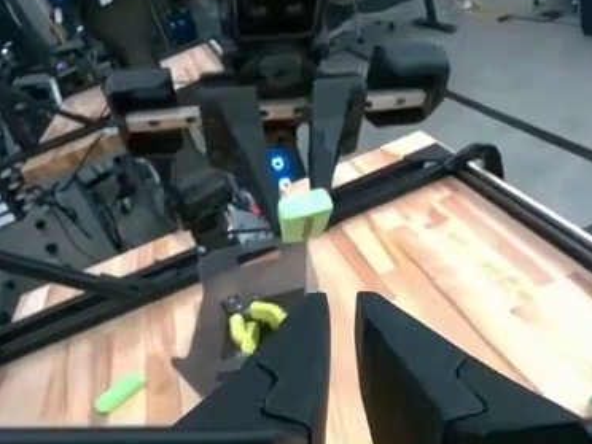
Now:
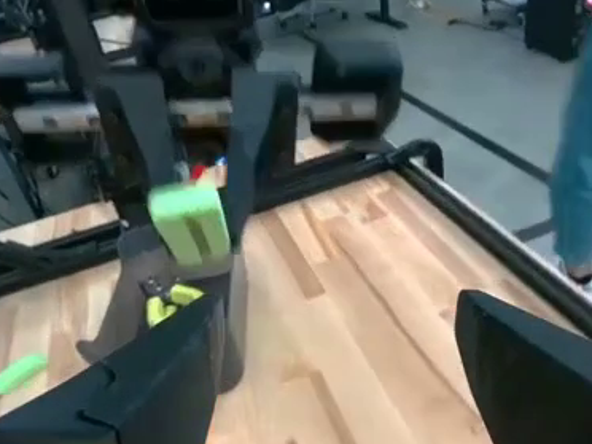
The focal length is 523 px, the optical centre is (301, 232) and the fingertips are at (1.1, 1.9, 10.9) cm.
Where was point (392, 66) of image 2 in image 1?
[441, 64]
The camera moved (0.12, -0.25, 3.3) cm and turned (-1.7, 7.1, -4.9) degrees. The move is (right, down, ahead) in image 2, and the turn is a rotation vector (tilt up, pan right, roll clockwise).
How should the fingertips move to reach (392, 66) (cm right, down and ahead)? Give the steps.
In image 1: (441, 64)
Lens distortion: small
Without the rotation = (441, 64) rotated by (1.7, -7.1, 4.9) degrees = (389, 61)
Parallax in y = 61 − 66 = -5 px, too small to triangulate
Estimated depth ≈ 23.6 cm
Right of the camera = (x − centre x) × depth / focal length = (392 − 301) × 23.6 / 523 = 4.1 cm
Down from the camera = (y − centre y) × depth / focal length = (66 − 232) × 23.6 / 523 = -7.5 cm
From the fingertips = (right, down, depth) − fingertips = (4.1, -7.5, 23.6) − (1.1, 1.9, 10.9) = (3.0, -9.4, 12.7) cm
Between the fingers? no
